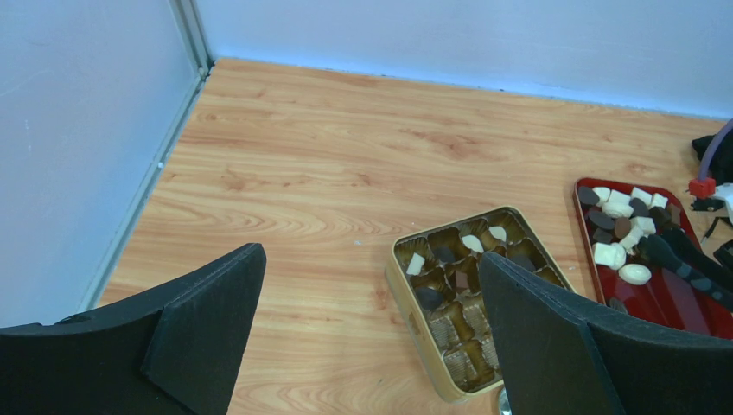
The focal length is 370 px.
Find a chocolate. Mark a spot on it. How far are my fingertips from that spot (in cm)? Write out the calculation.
Where the fingertips would meet: at (371, 257), depth ≈ 14.9 cm
Chocolate: at (602, 222), depth ≈ 52.3 cm
Forward = object depth − fingertip depth = 52.3 − 14.9 = 37.4 cm
Right of the fingertips ≈ 32.5 cm
Down from the fingertips ≈ -0.3 cm
Straight-line distance = √(forward² + right² + down²) = √(37.4² + 32.5² + (-0.3)²) = 49.5 cm
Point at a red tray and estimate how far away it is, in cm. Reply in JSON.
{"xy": [663, 302], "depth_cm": 48.2}
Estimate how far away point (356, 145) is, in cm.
58.7
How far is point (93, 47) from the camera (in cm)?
44.0
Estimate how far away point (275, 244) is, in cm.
48.1
